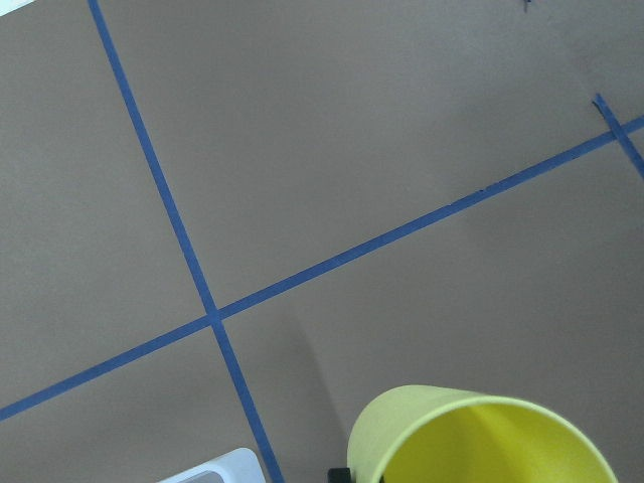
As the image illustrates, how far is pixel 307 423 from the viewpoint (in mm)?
390

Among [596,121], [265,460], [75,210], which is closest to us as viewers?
[265,460]

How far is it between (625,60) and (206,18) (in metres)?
0.404

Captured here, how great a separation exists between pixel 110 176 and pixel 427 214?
302 millimetres

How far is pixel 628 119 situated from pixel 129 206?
0.464m

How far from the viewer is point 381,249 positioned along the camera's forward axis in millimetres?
414

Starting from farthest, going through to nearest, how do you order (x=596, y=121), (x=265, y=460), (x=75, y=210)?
(x=75, y=210) > (x=596, y=121) > (x=265, y=460)

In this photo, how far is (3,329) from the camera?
1.409ft

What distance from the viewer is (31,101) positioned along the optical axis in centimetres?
47.6

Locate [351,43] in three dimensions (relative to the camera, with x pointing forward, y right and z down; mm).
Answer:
(457, 28, -196)

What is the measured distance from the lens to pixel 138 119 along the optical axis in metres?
0.461

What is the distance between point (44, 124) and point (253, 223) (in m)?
0.242

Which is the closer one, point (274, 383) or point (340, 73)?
point (274, 383)

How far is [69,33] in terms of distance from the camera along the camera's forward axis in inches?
19.22

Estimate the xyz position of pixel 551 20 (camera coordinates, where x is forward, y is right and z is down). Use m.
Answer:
(0.443, 0.218, -0.212)

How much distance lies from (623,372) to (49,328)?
494mm

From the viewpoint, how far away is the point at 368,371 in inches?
15.49

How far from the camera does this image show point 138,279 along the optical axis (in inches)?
16.86

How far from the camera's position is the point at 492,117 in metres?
0.429

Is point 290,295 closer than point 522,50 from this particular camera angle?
Yes

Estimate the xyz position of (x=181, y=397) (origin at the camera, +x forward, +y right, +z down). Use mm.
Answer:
(403, -121, 132)

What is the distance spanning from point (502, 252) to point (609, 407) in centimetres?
14.7
